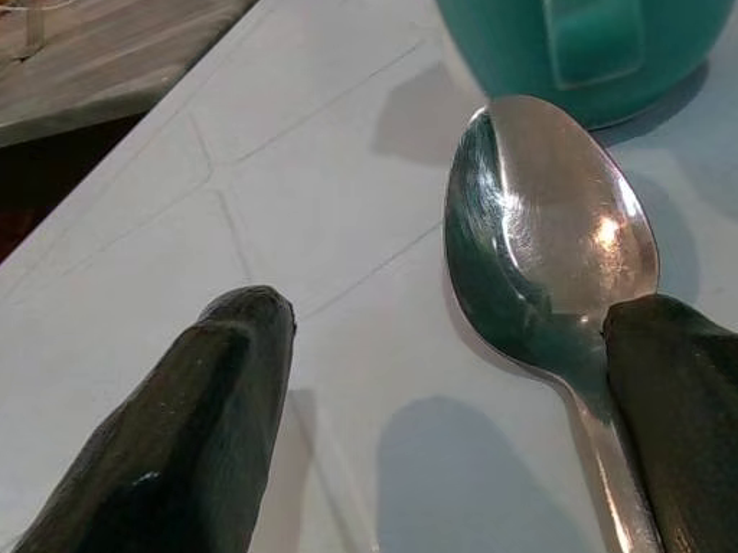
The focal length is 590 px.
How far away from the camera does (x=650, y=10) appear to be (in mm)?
129

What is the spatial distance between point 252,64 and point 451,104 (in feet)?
0.582

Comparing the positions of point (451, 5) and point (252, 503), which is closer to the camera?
point (252, 503)

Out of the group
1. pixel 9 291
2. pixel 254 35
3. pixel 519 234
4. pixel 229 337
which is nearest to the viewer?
pixel 229 337

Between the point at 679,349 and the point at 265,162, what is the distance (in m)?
0.193

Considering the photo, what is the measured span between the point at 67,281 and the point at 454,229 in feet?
0.565

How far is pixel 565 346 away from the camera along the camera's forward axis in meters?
0.110

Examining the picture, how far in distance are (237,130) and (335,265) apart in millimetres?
138

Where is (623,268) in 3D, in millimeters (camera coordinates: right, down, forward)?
(49, -2, 110)

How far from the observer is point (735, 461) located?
0.206ft

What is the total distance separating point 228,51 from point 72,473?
1.217 feet

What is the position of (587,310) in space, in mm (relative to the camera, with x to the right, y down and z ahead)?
(42, 6, 110)

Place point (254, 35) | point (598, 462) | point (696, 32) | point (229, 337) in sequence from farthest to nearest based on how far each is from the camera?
1. point (254, 35)
2. point (696, 32)
3. point (598, 462)
4. point (229, 337)

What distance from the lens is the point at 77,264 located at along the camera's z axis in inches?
9.45

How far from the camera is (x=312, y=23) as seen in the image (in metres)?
0.366

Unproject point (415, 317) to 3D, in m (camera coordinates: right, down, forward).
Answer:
(0.012, 0.010, 0.143)

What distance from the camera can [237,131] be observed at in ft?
0.911

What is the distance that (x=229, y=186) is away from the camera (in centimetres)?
23.7

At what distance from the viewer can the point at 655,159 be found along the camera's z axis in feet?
0.487

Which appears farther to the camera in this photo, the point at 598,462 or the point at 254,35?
the point at 254,35

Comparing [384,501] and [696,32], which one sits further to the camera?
[696,32]

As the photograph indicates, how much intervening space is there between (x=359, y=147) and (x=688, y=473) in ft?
0.552

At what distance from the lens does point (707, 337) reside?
0.075 meters
